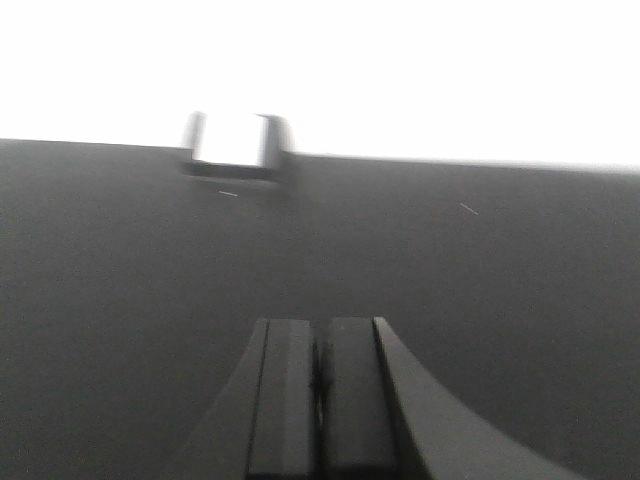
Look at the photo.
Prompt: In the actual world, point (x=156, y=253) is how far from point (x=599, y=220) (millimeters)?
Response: Estimated: 558 millimeters.

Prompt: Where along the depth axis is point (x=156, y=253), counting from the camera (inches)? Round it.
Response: Close to 24 inches.

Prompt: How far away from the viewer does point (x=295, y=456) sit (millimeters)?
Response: Roughly 75 millimeters.

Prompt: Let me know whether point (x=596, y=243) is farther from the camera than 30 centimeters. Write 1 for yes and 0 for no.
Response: 1

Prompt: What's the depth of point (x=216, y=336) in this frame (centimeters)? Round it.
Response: It's roughly 50 centimeters from the lens.

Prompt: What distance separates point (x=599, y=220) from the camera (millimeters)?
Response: Close to 633 millimeters.

